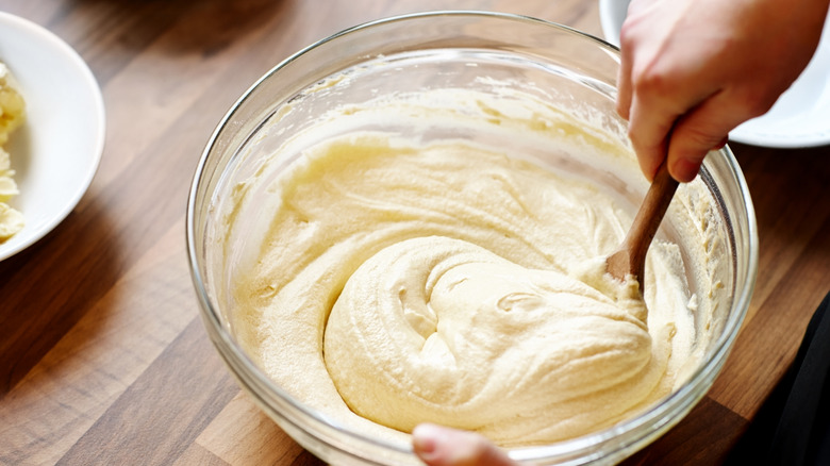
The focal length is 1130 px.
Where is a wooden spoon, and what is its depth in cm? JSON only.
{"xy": [643, 229], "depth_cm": 50.6}
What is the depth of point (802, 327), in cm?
54.6
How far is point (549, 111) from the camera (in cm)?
58.9
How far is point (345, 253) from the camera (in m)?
0.554
